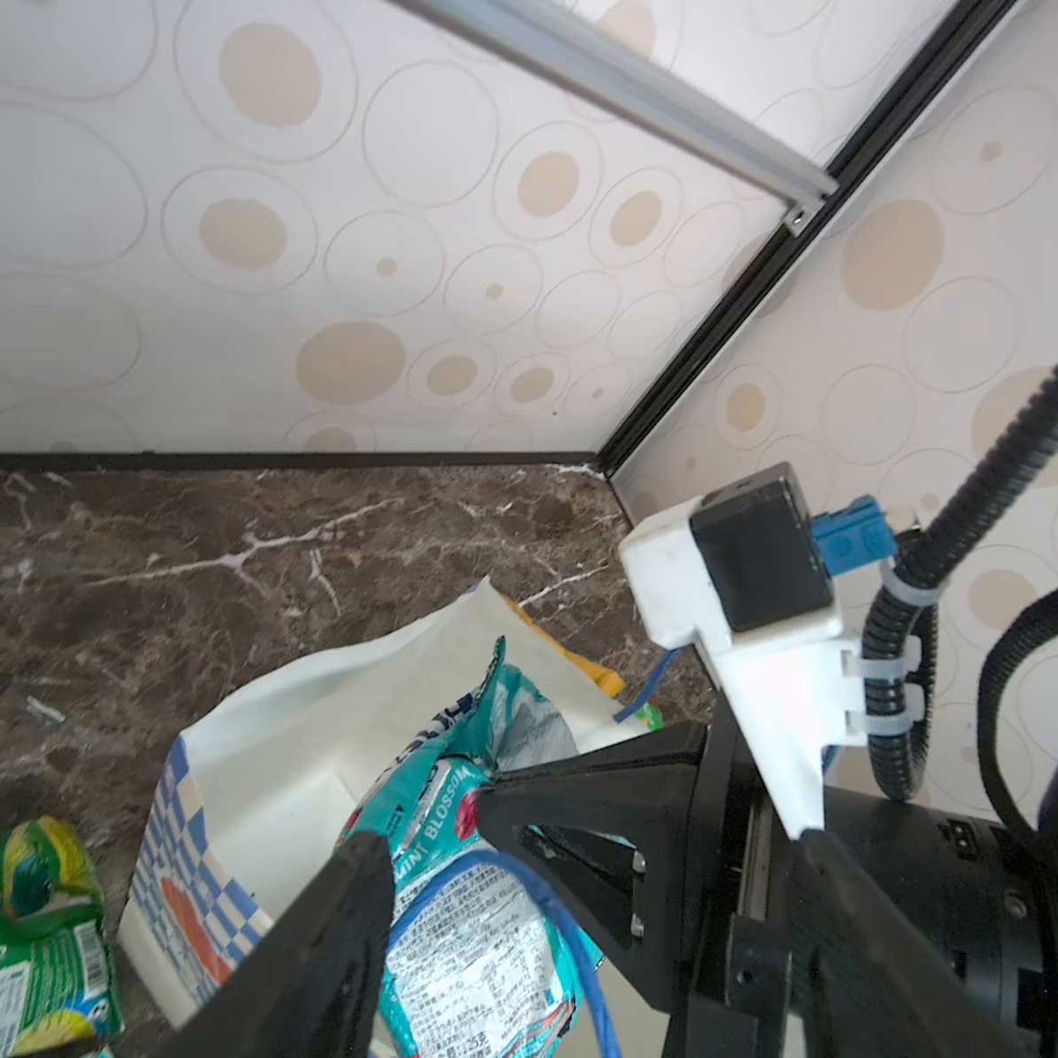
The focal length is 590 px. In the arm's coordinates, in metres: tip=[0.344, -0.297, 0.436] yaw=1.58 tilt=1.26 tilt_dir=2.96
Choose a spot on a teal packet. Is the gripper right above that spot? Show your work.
Teal packet: at (472, 924)
Going straight down, the gripper lands at: (216, 1052)
Gap right in the image ≈ 0.032 m
Gap up in the image ≈ 0.016 m
Image right, in the arm's axes = (cos(yaw), sin(yaw)) = (cos(1.58), sin(1.58)) = (-0.009, 1.000)
Image up, in the arm's axes = (-sin(yaw), cos(yaw)) = (-1.000, -0.009)
Move = gap right × image right + gap up × image up = 0.032 × (-0.009, 1.000) + 0.016 × (-1.000, -0.009) = (-0.016, 0.032) m
Target = tip + move = (0.344, -0.297) + (-0.016, 0.032) = (0.328, -0.265) m
Distance to move = √((-0.016)² + 0.032²) = 0.036 m
Lined up (within 0.02 m)? 0.036 ≥ 0.02, so no
